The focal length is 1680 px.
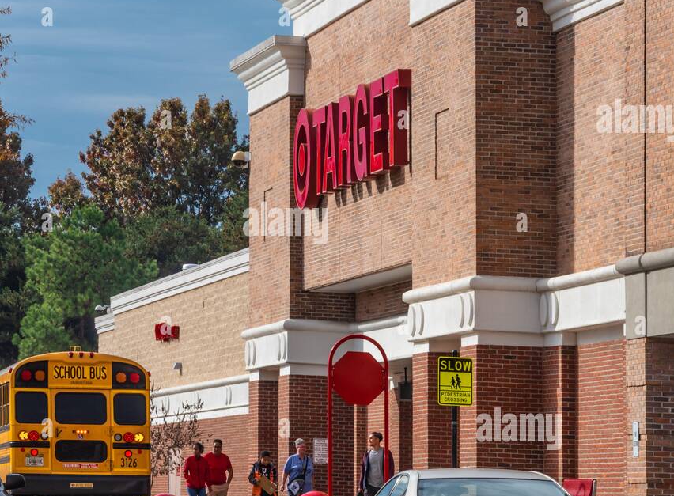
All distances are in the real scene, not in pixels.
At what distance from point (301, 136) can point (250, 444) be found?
24.4 ft

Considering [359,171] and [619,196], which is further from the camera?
[359,171]

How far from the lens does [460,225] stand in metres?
28.6

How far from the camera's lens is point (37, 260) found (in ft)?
260

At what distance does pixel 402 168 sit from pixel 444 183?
7.24 ft

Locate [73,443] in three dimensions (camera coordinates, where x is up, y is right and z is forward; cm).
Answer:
(-346, -468, 2957)

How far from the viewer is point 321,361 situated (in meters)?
36.0

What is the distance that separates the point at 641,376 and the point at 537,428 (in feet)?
14.6

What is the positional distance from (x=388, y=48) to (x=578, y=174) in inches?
231

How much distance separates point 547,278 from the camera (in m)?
28.5

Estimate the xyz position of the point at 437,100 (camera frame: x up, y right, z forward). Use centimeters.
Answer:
(262, 178, 2973)

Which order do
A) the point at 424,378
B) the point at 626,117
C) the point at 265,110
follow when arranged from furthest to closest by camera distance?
the point at 265,110, the point at 424,378, the point at 626,117

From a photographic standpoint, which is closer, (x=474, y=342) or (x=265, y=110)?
(x=474, y=342)

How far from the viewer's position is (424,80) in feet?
99.1

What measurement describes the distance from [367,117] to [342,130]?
1363mm

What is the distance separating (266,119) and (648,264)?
1538cm

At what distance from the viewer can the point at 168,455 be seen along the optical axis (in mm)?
46152

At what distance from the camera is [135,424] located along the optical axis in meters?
30.0

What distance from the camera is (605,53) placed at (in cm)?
2711

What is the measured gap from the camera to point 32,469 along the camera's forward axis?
29229 mm

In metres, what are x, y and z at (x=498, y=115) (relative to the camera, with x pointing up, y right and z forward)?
(2.23, 2.72, 28.36)

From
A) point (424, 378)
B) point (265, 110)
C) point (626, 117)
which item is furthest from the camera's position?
point (265, 110)

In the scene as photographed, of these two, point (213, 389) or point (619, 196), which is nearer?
point (619, 196)
